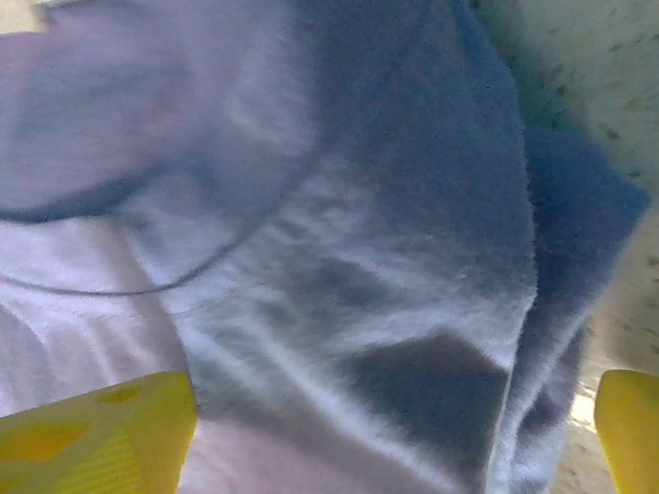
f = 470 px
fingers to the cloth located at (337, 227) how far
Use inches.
1.4 inches
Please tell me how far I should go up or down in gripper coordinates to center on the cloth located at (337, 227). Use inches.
1.2 inches up
